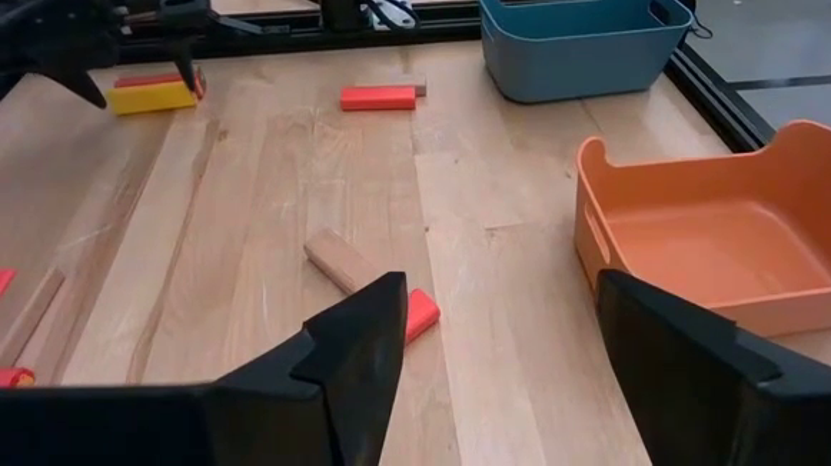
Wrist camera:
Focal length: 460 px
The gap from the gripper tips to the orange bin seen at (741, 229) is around 13.0 in.
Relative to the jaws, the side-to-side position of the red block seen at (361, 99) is 4.4 in left.
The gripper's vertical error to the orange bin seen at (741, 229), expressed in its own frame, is 3.4 in down.
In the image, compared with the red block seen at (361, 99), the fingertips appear lower.
